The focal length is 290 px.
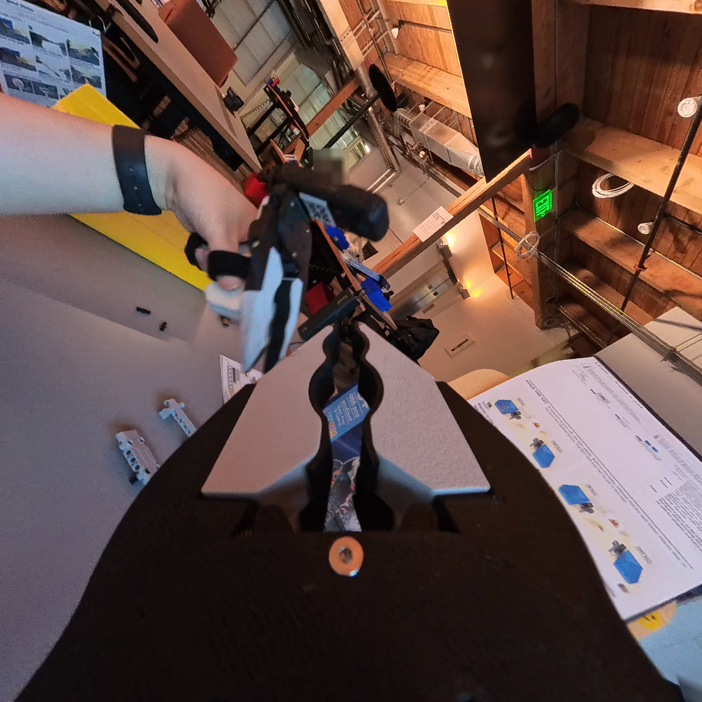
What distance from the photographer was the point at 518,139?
9.877ft

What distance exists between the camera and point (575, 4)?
2.326 meters

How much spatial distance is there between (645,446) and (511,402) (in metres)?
0.176

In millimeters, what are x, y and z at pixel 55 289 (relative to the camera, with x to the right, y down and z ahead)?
(-321, -67, 320)

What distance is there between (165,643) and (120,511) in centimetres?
28.3

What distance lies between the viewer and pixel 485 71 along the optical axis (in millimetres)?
2449

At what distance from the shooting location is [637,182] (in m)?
2.635

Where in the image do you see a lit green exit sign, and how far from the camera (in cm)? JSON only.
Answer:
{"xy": [542, 205], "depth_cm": 367.9}

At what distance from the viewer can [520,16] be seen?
7.377 feet

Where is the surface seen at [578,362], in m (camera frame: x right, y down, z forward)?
(0.401, 0.020, 0.518)

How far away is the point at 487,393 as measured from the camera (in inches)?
18.46

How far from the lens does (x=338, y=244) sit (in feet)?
9.722

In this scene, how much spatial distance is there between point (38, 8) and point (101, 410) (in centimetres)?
146.9

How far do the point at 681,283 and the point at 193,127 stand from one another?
4974 mm

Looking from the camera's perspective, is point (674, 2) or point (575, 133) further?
point (575, 133)

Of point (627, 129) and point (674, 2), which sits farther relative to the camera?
point (627, 129)

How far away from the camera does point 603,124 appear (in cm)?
291.6

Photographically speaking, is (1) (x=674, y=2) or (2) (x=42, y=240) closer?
(2) (x=42, y=240)
